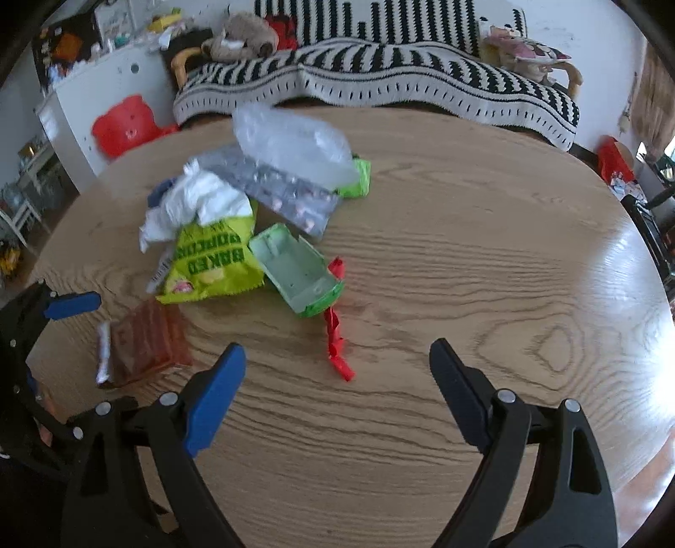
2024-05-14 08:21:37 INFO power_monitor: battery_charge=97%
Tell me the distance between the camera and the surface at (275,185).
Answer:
about 6.2 inches
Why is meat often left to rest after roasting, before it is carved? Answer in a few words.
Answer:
so it keeps more juices
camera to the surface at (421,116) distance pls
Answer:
about 13.5 inches
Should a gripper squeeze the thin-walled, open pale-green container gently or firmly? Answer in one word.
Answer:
Gently
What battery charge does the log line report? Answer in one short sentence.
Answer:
The log line reports a battery charge of 97%.
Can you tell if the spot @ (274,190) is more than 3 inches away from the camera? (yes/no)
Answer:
yes
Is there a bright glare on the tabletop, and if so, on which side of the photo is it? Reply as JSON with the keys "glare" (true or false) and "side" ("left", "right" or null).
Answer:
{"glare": true, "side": "right"}
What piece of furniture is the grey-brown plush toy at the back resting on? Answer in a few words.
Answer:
the black-and-white patterned sofa
